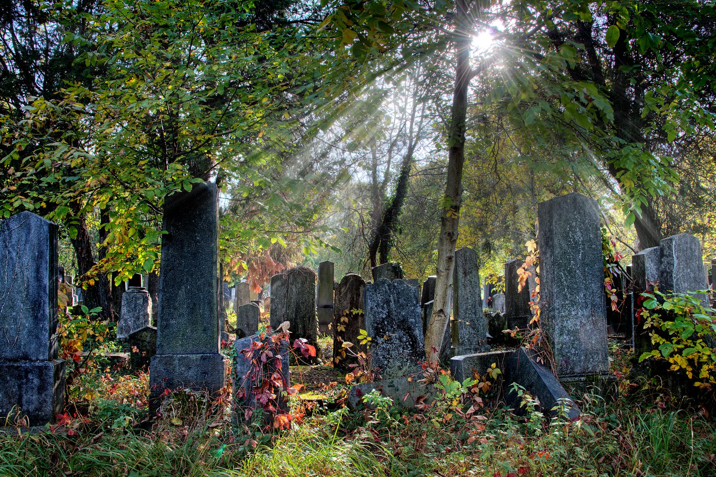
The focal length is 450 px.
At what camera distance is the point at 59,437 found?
3.24 metres

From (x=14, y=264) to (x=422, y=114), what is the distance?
19.9ft

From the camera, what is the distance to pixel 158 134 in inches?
208

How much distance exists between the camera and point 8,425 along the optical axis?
11.7 feet

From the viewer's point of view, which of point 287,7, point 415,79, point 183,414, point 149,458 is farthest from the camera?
point 287,7

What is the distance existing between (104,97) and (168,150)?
39.1 inches

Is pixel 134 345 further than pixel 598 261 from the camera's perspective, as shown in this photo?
Yes

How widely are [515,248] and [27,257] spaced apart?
644 inches

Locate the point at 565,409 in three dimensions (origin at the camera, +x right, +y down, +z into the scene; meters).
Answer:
(1.49, 1.23, 3.20)

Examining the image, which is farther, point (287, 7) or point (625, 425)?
point (287, 7)

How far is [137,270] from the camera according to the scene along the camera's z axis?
19.5 feet

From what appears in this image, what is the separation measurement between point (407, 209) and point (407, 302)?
10.3 meters

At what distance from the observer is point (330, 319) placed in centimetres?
965

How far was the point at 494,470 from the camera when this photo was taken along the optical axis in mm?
2697

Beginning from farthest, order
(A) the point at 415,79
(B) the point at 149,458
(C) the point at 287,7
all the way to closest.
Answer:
(C) the point at 287,7 > (A) the point at 415,79 > (B) the point at 149,458

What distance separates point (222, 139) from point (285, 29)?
2.40 metres

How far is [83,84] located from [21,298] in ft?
21.7

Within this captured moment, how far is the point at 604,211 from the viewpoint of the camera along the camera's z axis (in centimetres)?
816

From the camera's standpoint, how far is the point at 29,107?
4.01 m

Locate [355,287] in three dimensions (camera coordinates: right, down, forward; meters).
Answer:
(-0.05, 0.86, 7.80)

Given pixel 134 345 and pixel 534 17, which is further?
pixel 134 345

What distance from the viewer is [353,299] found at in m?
7.77

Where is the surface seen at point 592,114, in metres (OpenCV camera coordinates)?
(2.33, -1.23, 4.47)
